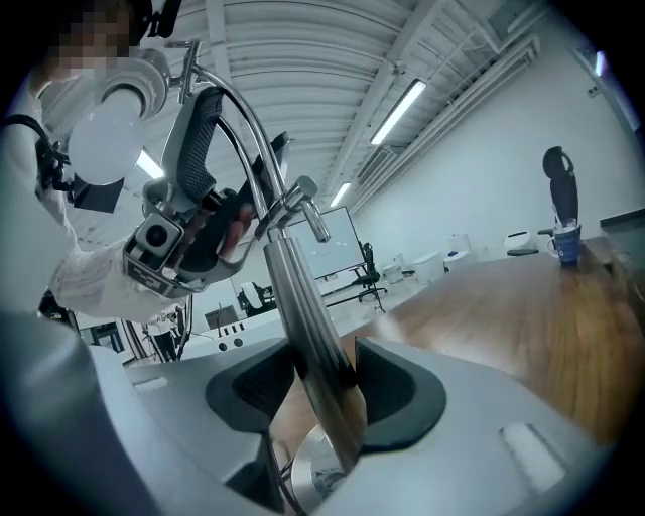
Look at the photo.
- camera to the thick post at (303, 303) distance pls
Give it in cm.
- 8.5 cm
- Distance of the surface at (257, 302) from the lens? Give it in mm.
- 2988 mm
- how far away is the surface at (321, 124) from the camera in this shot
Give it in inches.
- 68.3 in
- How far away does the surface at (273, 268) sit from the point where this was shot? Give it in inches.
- 3.5 in
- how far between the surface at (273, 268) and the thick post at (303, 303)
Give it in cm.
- 2.7 cm
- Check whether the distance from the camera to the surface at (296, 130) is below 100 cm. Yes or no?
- no
